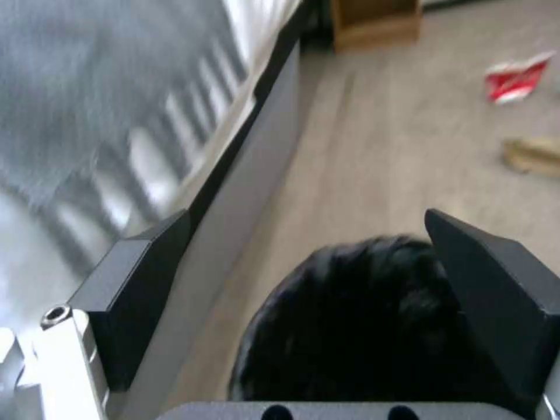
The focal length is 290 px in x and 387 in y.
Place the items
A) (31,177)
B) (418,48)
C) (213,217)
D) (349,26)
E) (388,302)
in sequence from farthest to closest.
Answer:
(349,26), (418,48), (213,217), (388,302), (31,177)

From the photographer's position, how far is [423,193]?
0.750 m

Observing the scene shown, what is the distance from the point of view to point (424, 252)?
0.286m

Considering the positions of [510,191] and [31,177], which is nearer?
[31,177]

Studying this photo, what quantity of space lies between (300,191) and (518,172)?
56.7cm

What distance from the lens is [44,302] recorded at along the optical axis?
0.258 meters

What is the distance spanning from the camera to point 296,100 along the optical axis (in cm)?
103.4

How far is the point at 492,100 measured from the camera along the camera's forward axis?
93.3 cm

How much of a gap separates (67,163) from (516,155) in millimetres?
919

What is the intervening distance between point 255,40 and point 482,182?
624mm

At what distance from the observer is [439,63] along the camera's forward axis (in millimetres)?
1180

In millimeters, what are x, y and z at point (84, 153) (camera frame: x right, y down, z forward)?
(-203, -46, 293)

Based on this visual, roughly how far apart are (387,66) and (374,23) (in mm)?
298

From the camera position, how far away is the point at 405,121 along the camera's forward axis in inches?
38.54

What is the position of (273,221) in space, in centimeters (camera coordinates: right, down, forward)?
(-2.0, 1.8, 81.6)

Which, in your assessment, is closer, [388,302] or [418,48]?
[388,302]

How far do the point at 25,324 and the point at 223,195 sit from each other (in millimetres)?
400

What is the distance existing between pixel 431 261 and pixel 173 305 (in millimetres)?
427

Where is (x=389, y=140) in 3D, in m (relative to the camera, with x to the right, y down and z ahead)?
(0.355, -0.180, 0.934)

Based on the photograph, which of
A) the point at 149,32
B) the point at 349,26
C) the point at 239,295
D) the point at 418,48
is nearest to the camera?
the point at 149,32

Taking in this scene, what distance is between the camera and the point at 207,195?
53.3 centimetres

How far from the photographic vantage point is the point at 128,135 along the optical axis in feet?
1.103

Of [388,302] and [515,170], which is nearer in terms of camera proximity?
[388,302]
